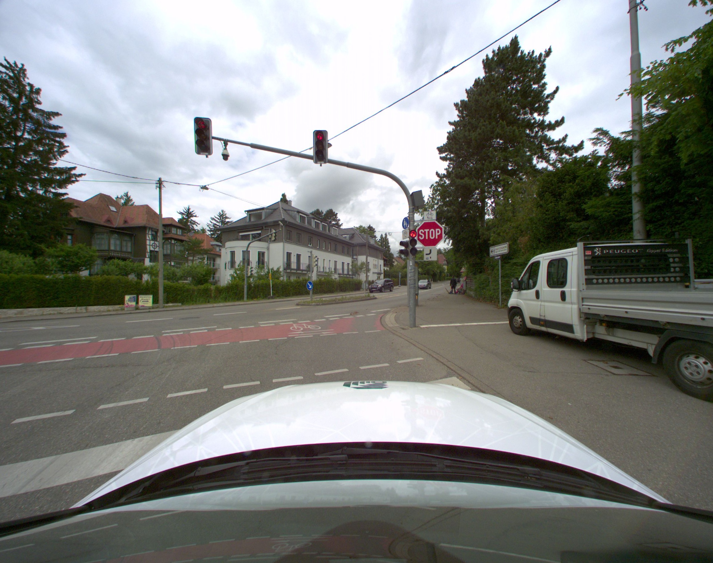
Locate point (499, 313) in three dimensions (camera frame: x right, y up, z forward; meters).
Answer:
(5.87, -1.43, 11.38)

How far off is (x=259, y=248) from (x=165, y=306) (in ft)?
51.3

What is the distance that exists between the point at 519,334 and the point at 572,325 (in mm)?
2066

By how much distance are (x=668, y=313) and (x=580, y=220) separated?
6.20m

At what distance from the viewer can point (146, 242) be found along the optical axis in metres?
42.0

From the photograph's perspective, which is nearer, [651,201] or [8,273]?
[651,201]

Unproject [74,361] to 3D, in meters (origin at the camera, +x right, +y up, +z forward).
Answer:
(-5.77, -1.62, 5.37)

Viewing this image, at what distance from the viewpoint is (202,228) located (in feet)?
243

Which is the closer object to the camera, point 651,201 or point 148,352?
point 148,352

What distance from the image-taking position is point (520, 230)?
13731 mm

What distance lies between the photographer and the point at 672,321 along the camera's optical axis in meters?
3.55

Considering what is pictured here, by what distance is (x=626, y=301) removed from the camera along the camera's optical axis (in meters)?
4.14

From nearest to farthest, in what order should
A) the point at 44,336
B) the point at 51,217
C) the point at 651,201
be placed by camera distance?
1. the point at 651,201
2. the point at 44,336
3. the point at 51,217

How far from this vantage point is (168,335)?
25.4 feet

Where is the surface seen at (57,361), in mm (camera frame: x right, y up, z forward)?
(-6098, -1611, 5343)

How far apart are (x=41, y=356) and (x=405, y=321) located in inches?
377

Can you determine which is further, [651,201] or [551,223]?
[551,223]

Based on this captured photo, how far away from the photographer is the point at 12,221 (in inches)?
985

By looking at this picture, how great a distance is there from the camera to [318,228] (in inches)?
1783

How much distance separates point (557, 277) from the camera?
18.8 ft

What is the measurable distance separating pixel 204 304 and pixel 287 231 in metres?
16.7

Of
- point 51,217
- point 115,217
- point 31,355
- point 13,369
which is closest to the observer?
point 13,369

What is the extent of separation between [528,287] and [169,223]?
176 feet
